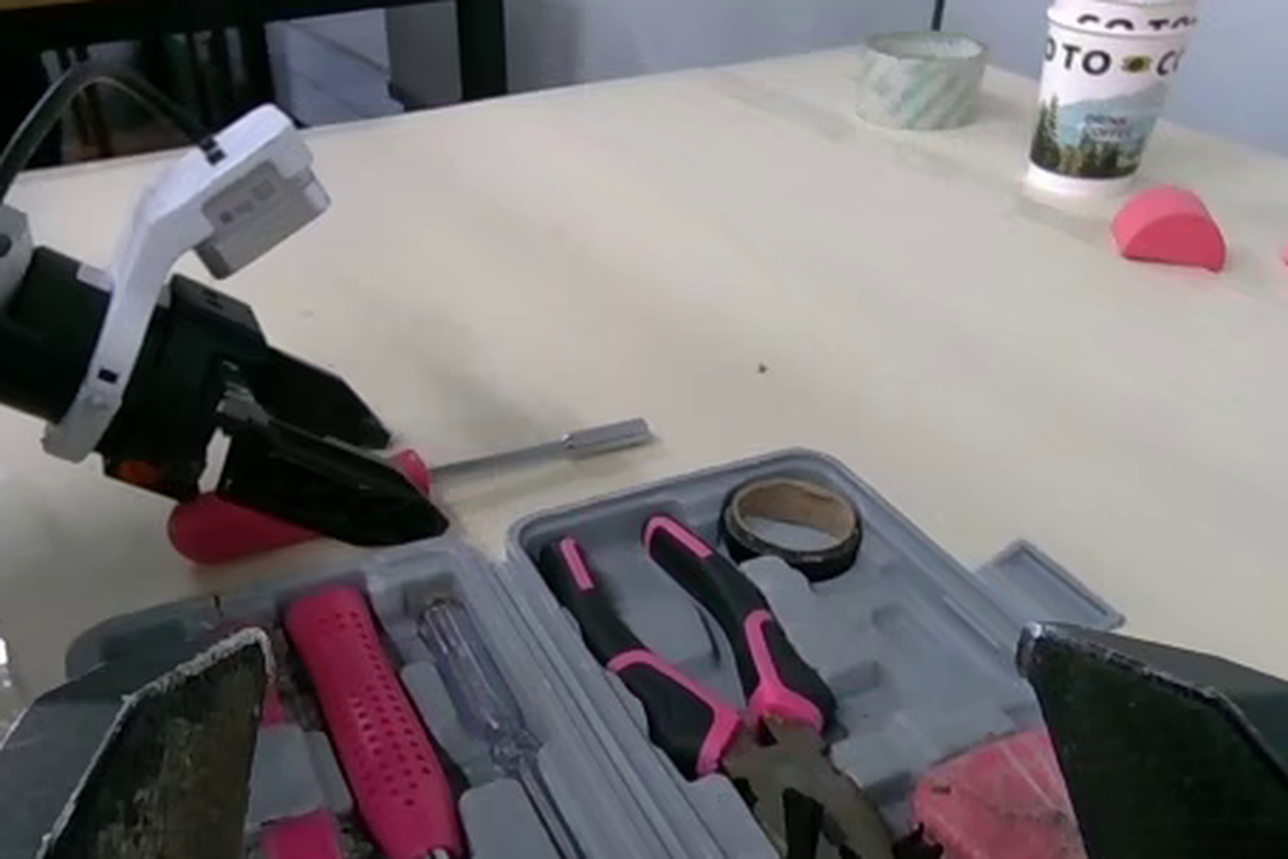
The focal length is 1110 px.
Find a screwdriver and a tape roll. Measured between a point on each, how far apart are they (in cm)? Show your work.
Screwdriver: at (210, 526), depth ≈ 34.4 cm
Tape roll: at (919, 74), depth ≈ 68.6 cm
Difference in the image plane ≈ 45.4 cm
Depth difference = 68.6 - 34.4 = 34.2 cm
Total distance = sqrt(difference in the image plane^2 + depth difference^2) = sqrt(45.4^2 + 34.2^2) = 56.8 cm
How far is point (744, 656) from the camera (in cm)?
29.4
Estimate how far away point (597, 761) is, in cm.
27.1
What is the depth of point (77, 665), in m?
0.286
